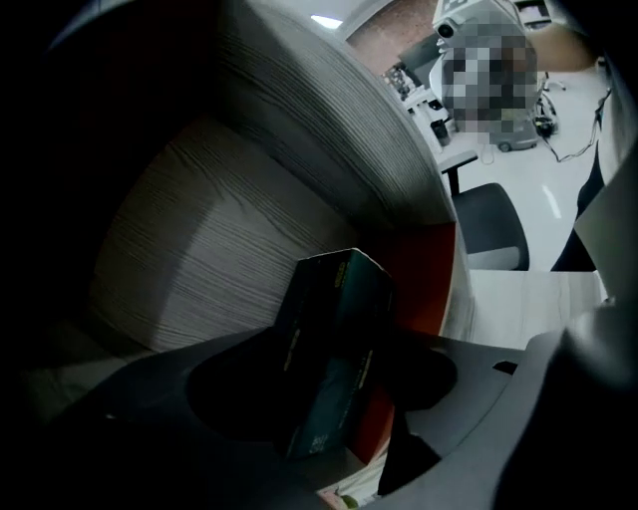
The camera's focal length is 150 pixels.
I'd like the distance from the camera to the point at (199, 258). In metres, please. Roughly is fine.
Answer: about 0.11 metres
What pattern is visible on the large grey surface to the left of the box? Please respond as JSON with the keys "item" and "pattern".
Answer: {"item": "large grey surface", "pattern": "streaked wood grain"}
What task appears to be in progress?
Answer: The gripper appears to be picking up or placing a dark green box.
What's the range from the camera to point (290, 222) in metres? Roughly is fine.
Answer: about 0.16 metres
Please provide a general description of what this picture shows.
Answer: The picture is a wide-angle view from a gripper positioned around a dark green box beside a grey wood-grain surface, with a bright room and a chair in the background.
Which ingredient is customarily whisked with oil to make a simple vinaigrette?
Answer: Vinegar
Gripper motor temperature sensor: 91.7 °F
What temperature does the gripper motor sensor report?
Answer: 91.7 °F
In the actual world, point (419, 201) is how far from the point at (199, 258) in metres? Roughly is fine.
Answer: about 0.21 metres
